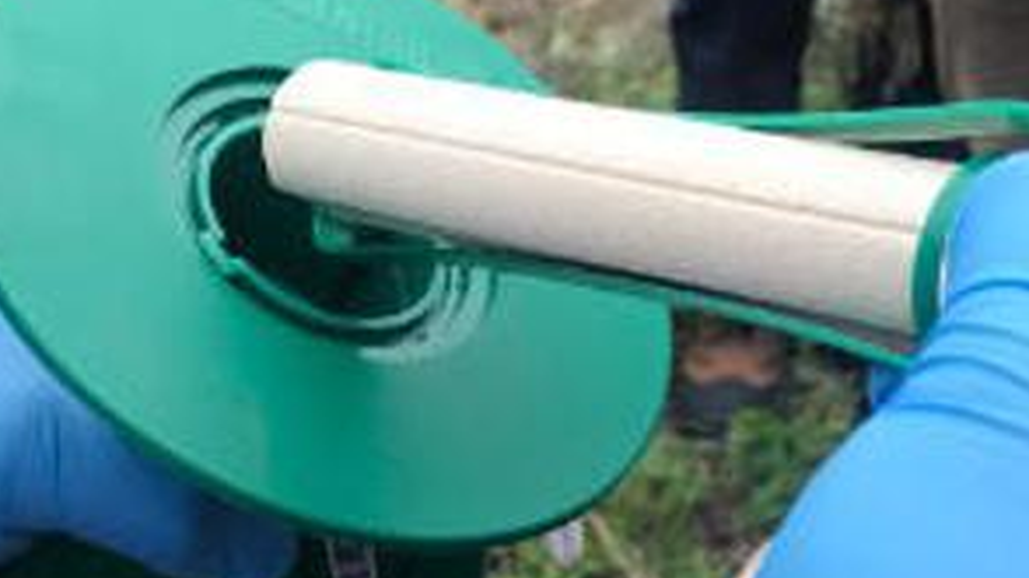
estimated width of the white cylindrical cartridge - 3.2 cm
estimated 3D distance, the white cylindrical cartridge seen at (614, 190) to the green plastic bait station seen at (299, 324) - 8.9 cm
